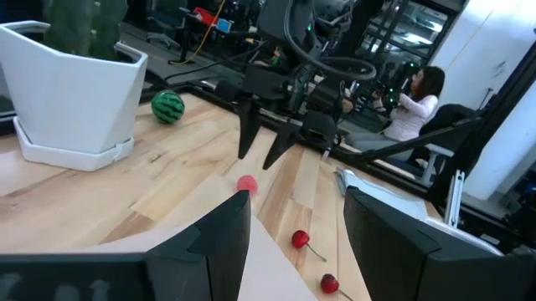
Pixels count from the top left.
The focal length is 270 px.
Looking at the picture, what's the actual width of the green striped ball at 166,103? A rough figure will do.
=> Roughly 0.06 m.
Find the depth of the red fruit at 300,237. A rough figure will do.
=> Roughly 0.36 m.
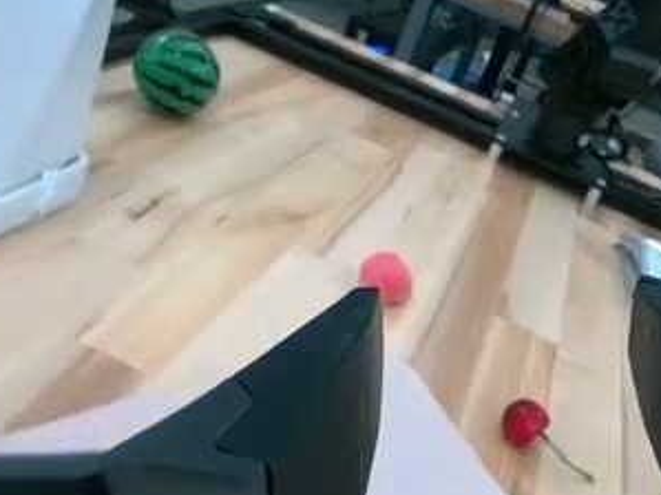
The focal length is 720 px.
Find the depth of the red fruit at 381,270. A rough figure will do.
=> Roughly 0.43 m.
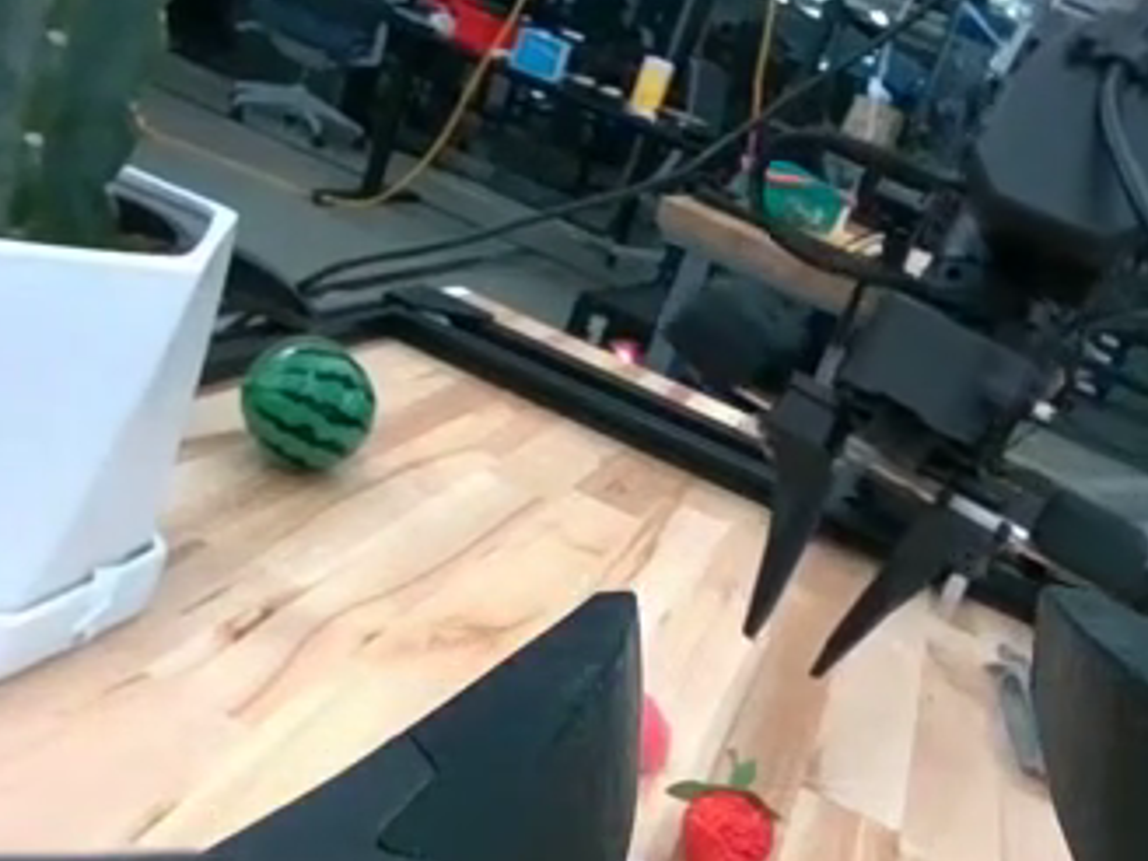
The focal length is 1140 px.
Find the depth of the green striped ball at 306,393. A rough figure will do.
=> Roughly 0.53 m.
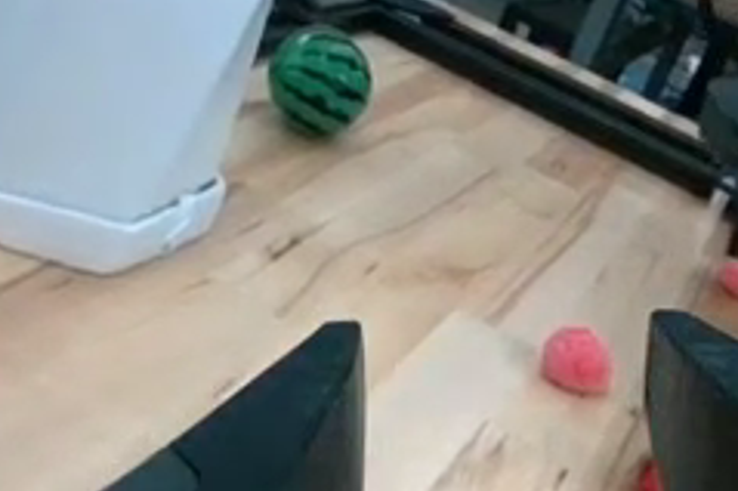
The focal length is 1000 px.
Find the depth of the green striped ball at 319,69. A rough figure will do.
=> Roughly 0.58 m.
